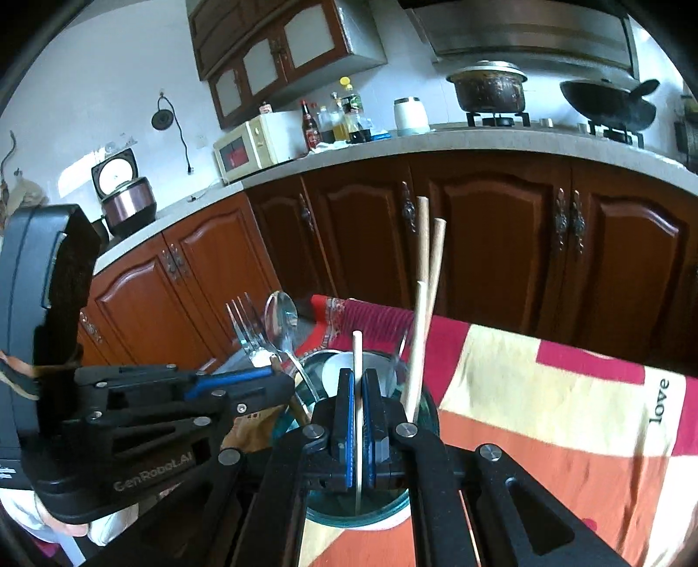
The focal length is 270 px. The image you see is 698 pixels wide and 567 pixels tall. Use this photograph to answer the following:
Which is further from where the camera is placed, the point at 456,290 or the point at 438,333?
the point at 456,290

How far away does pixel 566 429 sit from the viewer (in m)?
0.202

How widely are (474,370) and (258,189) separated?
1065 millimetres

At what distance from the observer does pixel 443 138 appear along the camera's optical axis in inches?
19.25

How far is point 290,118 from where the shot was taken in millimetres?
1100

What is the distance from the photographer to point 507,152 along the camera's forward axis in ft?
1.422

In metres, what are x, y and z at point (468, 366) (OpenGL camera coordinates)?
(0.142, -0.068, -0.299)

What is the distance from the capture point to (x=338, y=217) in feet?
2.802

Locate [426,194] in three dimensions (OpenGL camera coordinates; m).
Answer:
(0.192, 0.294, -0.626)

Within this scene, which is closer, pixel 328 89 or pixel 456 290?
pixel 456 290

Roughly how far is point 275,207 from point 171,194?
2.594 ft

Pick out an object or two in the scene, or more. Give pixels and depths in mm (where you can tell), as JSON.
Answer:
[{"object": "pot", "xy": [487, 87]}, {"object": "spoon", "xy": [281, 314], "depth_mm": 175}, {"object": "blue glass holder", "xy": [430, 410]}, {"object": "microwave", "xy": [258, 144], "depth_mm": 1092}, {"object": "pale chopstick", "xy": [358, 349]}, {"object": "wok", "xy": [611, 104]}]

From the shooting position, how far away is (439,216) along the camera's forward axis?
644 millimetres

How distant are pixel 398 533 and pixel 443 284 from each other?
678mm

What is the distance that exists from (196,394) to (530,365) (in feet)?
1.043

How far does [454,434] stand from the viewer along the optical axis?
262 millimetres

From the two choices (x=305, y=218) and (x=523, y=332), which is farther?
(x=305, y=218)

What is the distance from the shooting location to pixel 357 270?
37.40 inches
